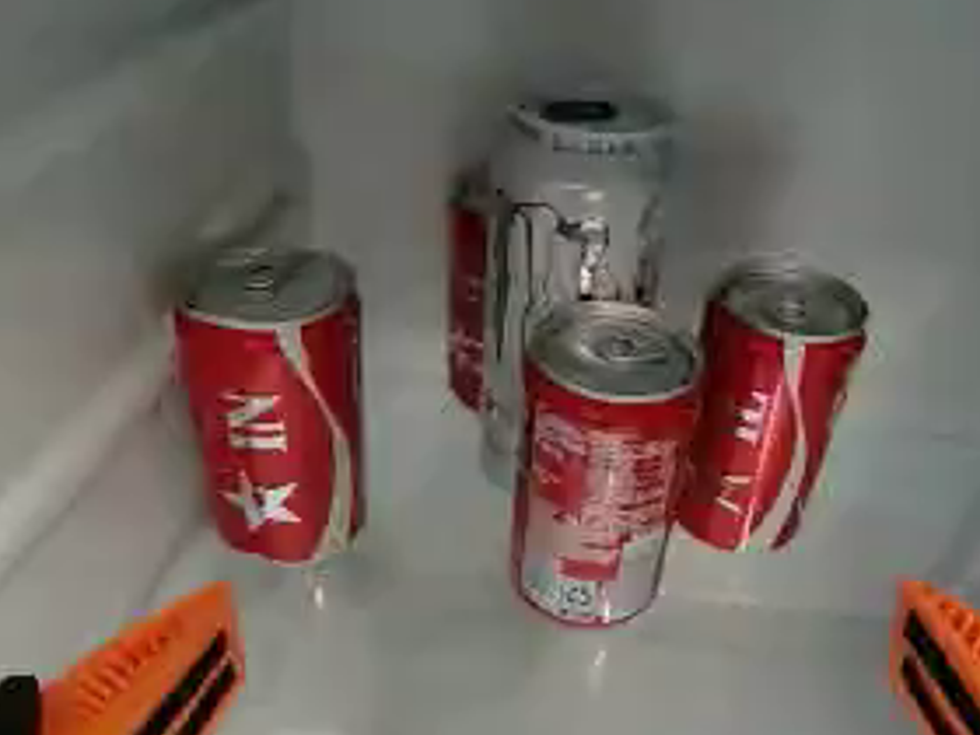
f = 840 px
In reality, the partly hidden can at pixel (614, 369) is 51 millimeters wide.
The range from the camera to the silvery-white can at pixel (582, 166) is 266 millimeters.
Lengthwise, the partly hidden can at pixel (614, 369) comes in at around 111 millimeters.
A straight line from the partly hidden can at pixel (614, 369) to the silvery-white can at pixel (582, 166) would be 67 millimeters long.
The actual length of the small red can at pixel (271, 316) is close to 109 millimeters.
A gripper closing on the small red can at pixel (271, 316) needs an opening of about 53 millimeters.
